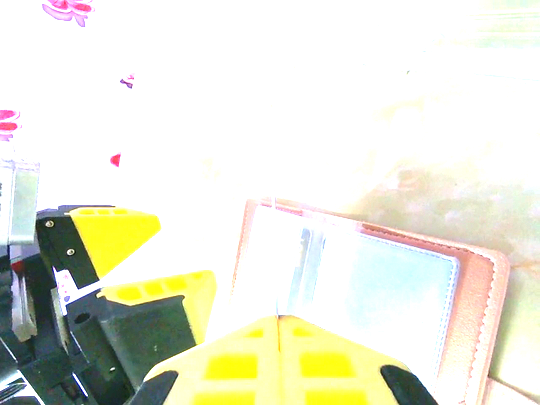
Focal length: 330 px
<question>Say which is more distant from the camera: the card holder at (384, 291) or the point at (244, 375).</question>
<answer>The card holder at (384, 291), I'd say.</answer>
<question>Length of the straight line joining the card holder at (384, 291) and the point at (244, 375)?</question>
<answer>About 83 millimetres apart.</answer>
